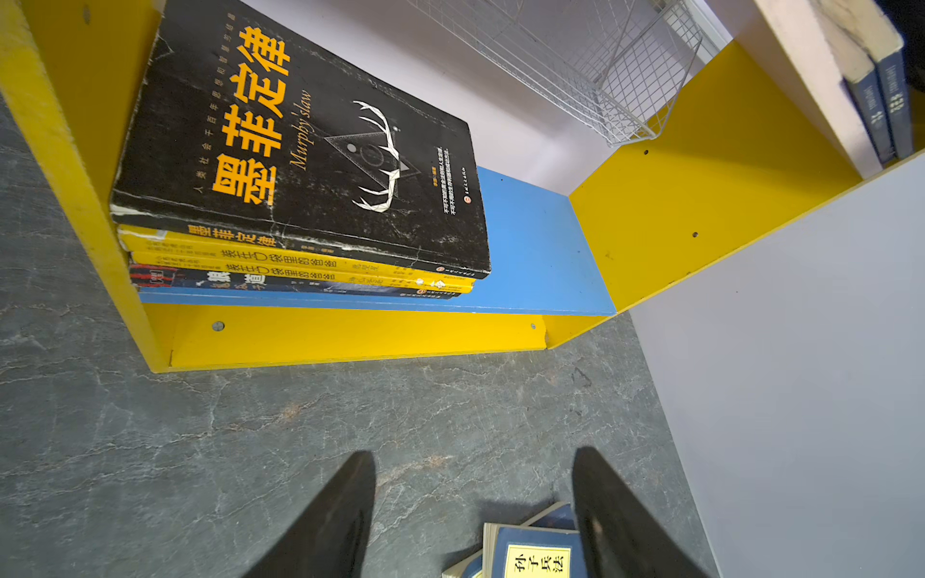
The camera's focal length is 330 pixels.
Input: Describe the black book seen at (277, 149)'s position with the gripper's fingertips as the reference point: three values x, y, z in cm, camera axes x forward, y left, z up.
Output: (9.7, 11.2, 12.5)
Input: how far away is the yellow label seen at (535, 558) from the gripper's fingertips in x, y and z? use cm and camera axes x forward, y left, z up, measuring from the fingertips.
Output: (26.0, -7.3, -23.0)
